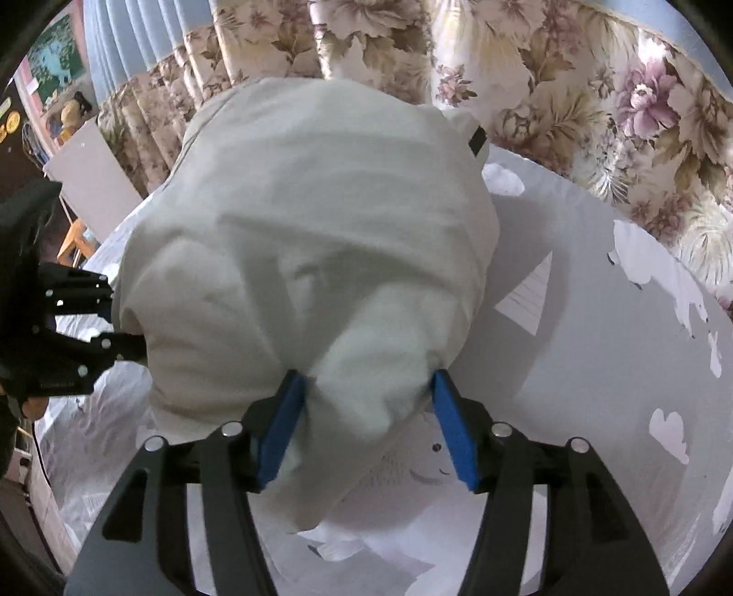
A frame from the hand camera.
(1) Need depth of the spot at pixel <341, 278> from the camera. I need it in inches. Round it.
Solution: 5 in
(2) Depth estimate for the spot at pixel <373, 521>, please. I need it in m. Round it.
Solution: 0.12 m
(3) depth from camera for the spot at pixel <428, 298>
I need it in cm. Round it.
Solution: 12 cm
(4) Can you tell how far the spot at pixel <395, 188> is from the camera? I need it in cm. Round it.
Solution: 12 cm
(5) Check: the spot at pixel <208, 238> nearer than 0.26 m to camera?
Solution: Yes
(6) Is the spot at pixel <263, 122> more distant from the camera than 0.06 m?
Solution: Yes
